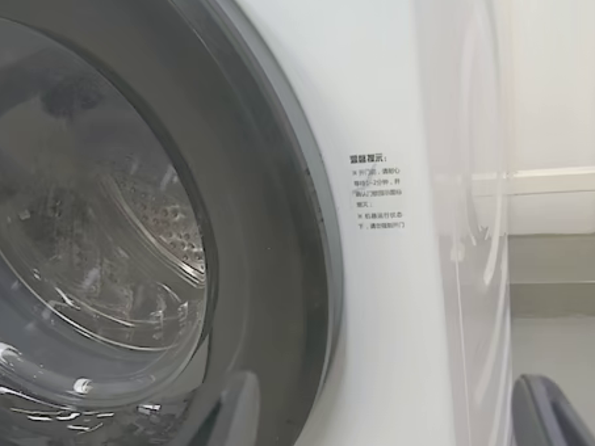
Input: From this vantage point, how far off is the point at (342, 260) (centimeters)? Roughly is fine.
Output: 42 centimetres
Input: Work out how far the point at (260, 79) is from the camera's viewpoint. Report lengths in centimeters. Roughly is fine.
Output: 36 centimetres
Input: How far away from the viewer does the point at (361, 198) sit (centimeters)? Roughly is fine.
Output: 40 centimetres
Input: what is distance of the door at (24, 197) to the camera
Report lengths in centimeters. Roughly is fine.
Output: 55 centimetres
